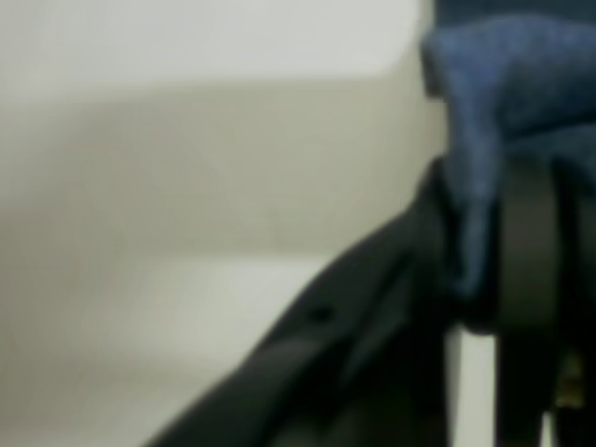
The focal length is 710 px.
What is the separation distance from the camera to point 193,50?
9.37 inches

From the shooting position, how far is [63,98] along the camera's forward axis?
267 millimetres

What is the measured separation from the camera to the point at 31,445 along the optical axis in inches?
11.95

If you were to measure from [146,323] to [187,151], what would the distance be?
6.3 centimetres

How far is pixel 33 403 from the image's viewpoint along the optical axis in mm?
299

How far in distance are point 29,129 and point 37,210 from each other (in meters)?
0.028

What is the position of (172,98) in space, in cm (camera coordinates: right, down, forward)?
(-3.7, -3.9, 24.5)

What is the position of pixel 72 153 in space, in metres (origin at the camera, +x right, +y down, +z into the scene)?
(-0.072, -0.023, 0.269)

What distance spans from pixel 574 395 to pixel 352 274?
34mm

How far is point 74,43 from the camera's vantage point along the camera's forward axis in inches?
10.26

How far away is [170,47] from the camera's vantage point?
0.795ft

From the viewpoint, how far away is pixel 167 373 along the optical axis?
0.870ft

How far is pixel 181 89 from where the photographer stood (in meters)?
0.243

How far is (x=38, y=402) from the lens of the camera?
29.8 cm

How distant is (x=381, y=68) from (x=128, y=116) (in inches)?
3.56

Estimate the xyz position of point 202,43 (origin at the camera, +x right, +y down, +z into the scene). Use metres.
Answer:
(-0.027, -0.055, 0.236)
